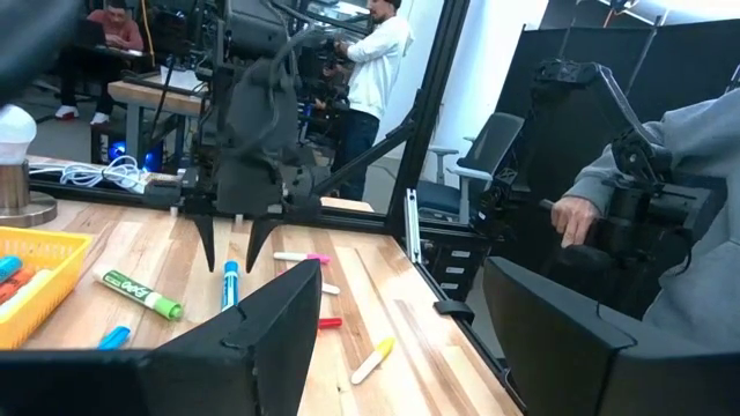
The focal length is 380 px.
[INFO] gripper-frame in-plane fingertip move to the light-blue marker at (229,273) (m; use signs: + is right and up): (-0.199, -0.188)
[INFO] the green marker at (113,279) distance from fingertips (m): 0.441
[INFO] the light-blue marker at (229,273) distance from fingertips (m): 0.433
